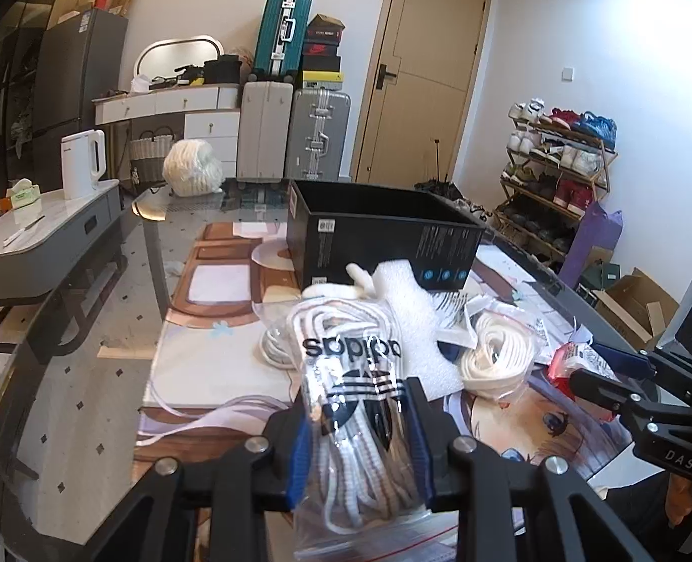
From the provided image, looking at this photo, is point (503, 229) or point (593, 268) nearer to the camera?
point (593, 268)

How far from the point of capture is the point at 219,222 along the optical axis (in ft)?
1.27

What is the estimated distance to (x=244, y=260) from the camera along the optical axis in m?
0.31

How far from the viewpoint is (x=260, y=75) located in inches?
58.92

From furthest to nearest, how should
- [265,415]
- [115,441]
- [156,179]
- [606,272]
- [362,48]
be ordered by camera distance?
[362,48]
[156,179]
[606,272]
[115,441]
[265,415]

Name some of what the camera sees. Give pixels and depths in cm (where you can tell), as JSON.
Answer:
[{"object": "open black box", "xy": [384, 233], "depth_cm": 24.9}, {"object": "shoe rack", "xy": [555, 173], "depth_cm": 142.1}, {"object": "grey side table", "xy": [37, 228]}, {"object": "glass table", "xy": [78, 374]}, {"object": "white yarn ball", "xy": [193, 168], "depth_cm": 45.2}]

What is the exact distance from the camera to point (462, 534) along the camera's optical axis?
0.153 feet

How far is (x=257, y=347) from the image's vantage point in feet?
0.67

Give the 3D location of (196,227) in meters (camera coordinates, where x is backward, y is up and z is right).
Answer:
(-0.373, 0.074, -0.199)

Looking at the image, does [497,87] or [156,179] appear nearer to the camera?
[156,179]

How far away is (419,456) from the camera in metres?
0.08

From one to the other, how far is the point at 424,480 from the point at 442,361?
12.0 cm

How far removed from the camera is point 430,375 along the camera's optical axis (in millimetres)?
169

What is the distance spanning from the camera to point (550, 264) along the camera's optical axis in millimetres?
1449

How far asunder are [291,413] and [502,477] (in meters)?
0.07

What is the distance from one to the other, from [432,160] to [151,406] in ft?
9.01

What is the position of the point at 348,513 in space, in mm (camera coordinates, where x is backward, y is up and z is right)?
(-82, -78, 0)

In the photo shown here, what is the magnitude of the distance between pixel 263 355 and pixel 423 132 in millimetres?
2607
